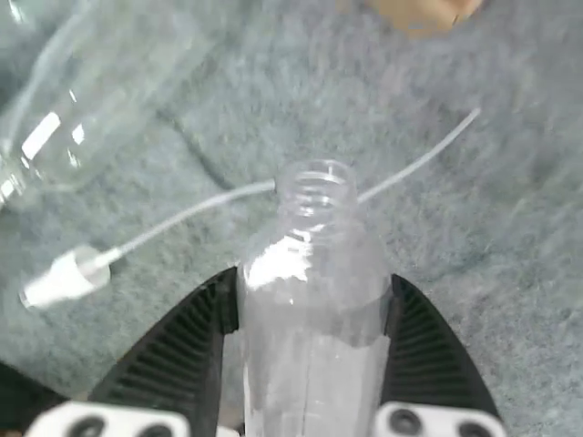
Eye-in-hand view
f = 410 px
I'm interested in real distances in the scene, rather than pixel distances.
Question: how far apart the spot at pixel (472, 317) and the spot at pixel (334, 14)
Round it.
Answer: About 18 centimeters apart.

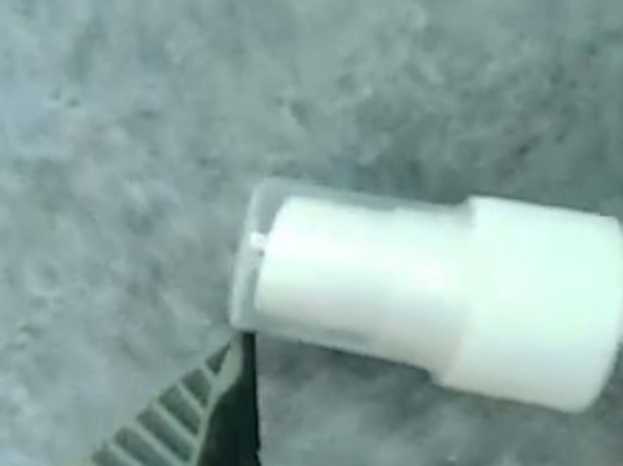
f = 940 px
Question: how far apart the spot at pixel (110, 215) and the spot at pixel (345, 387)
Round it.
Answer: About 4 centimeters apart.

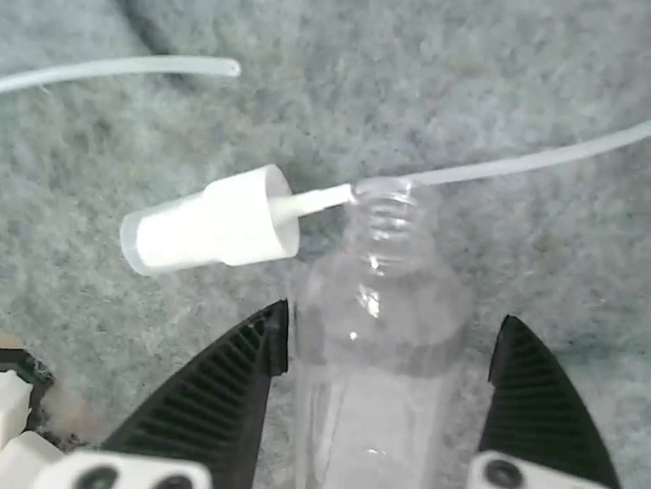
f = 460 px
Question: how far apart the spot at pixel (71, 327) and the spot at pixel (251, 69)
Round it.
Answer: About 11 centimeters apart.

